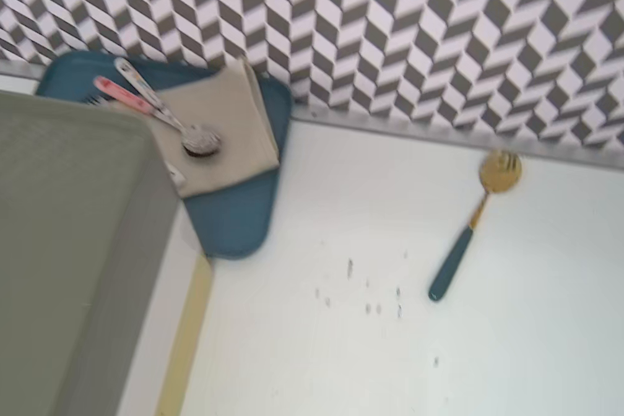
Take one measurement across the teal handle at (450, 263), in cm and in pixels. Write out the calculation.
Physical span ≈ 9.0 cm
Opposite edges: (432, 300), (469, 226)
Span in pixels = √((469 - 432)² + (300 - 226)²) = 83 px
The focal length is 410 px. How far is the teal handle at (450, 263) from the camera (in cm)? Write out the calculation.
Distance from the camera = focal length × physical span / span in pixels = 410 × 9.0 / 83 = 44.5 cm
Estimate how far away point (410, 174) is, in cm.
47.3
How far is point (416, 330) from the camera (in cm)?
40.6
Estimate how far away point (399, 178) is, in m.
0.47
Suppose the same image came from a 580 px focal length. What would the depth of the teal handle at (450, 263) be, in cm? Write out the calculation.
Distance from the camera = focal length × physical span / span in pixels = 580 × 9.0 / 83 = 62.9 cm
